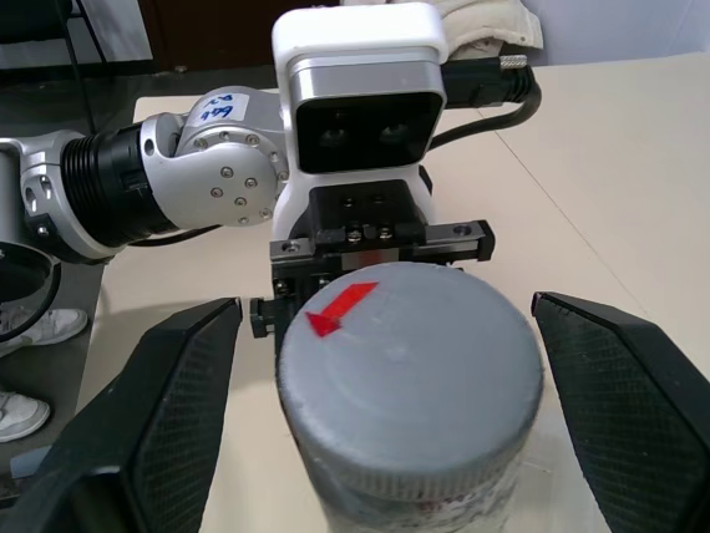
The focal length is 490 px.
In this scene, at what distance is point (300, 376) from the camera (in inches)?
3.07

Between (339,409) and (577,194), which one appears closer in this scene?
(339,409)

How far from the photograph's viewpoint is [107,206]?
0.776ft

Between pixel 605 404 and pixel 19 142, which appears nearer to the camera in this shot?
pixel 605 404

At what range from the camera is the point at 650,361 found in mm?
69

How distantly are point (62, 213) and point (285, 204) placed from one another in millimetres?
122

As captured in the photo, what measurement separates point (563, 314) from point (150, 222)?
212 millimetres

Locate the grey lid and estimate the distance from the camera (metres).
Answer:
(409, 345), 0.080 metres

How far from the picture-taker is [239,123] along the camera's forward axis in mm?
216

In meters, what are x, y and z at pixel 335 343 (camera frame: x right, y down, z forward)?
(-0.003, 0.012, 0.080)

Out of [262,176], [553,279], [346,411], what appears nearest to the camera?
[346,411]

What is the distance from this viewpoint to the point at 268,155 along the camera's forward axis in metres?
0.224

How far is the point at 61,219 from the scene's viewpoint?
23.4 centimetres

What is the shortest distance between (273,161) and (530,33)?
3.178ft

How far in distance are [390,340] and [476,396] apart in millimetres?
16

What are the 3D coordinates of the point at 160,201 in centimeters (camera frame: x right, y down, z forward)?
(-9.1, -3.1, 23.3)

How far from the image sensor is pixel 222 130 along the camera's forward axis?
0.705ft

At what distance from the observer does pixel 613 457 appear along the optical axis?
0.243ft
